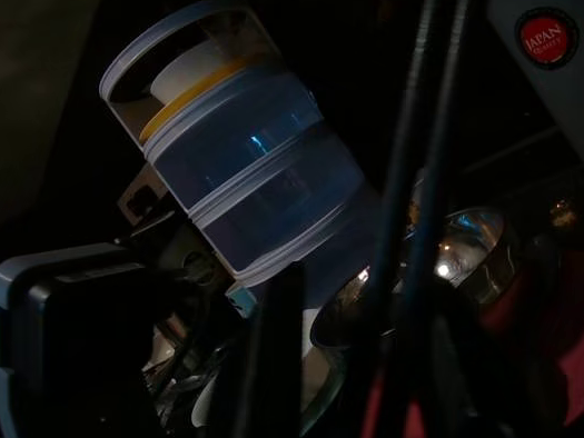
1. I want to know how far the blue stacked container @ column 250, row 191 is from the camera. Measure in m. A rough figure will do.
Around 0.56 metres
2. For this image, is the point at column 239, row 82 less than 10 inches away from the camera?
No
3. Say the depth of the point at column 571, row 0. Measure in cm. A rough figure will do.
Around 28 centimetres
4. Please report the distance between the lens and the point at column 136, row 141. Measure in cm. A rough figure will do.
Around 59 centimetres
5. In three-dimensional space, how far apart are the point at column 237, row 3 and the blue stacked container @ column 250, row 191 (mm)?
Around 248 millimetres
